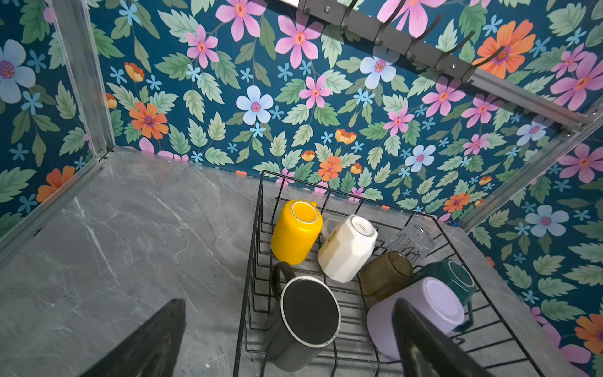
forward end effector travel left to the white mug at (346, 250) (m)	0.226
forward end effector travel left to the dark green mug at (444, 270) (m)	0.205
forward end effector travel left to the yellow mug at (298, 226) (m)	0.232
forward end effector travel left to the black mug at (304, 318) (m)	0.101
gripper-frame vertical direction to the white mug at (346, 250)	down
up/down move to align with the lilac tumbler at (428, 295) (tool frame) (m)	down by 0.162
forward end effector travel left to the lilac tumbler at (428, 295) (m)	0.135
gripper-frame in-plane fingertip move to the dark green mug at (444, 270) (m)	right by 0.276; down by 0.193
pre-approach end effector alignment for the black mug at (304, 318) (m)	right by 0.021; down by 0.155
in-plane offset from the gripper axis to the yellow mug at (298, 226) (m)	right by 0.019; down by 0.123
